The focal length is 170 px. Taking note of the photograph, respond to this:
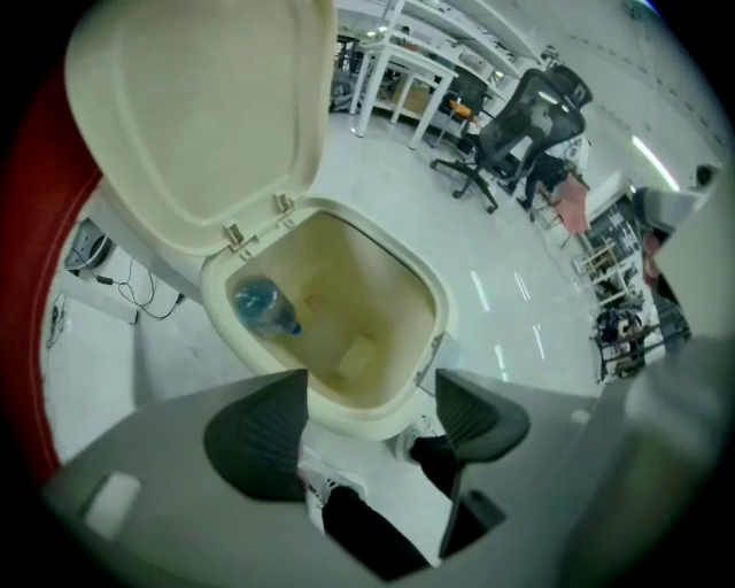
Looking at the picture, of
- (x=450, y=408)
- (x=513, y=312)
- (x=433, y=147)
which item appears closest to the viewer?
(x=450, y=408)

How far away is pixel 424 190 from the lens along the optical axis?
1.045m

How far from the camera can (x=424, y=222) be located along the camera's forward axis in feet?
2.925

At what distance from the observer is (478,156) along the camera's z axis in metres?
0.961

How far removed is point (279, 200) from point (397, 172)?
1.140 meters

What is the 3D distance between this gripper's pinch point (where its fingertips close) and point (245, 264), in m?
0.170

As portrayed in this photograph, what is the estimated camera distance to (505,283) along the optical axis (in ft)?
3.019

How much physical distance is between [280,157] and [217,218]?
0.293ft

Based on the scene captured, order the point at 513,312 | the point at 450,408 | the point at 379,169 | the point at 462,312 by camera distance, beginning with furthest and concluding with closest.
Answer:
1. the point at 379,169
2. the point at 513,312
3. the point at 462,312
4. the point at 450,408

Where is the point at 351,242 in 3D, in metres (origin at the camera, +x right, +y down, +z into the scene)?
(-0.026, -0.064, 0.249)

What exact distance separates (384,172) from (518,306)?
1.199m

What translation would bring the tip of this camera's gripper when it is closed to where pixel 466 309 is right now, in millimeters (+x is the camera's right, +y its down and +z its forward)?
(440, 53, 624)

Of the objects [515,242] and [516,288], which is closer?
[516,288]

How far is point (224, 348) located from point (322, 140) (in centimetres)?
59.2

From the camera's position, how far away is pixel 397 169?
106.9cm

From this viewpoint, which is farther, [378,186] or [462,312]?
[378,186]

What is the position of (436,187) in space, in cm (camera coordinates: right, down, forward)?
(49.1, -72.2, 111.7)

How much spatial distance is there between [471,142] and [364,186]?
0.849m

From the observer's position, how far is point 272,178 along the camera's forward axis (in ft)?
0.510

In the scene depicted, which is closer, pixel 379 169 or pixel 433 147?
pixel 379 169

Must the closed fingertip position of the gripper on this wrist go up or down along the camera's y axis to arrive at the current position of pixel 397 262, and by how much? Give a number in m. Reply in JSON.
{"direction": "up", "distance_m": 0.087}

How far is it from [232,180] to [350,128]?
5.604 feet

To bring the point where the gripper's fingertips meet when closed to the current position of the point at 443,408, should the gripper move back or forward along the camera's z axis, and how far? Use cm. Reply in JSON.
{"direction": "back", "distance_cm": 3.5}

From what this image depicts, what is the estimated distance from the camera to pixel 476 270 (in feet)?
2.847

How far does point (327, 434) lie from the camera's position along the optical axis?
40.8cm

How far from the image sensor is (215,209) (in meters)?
0.123

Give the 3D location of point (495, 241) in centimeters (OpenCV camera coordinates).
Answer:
(91.5, -32.6, 107.7)
